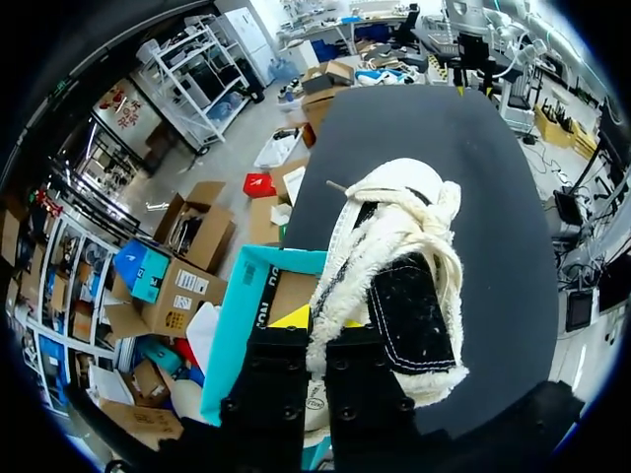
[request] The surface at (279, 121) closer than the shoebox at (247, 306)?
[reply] no
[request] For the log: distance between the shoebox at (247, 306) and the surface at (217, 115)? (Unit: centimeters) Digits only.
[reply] 312
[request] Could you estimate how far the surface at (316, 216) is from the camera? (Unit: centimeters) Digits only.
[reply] 51
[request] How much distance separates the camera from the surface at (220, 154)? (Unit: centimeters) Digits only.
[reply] 242
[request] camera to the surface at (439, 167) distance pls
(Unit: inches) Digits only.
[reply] 18
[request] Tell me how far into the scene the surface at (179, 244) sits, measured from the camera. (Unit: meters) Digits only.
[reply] 1.38
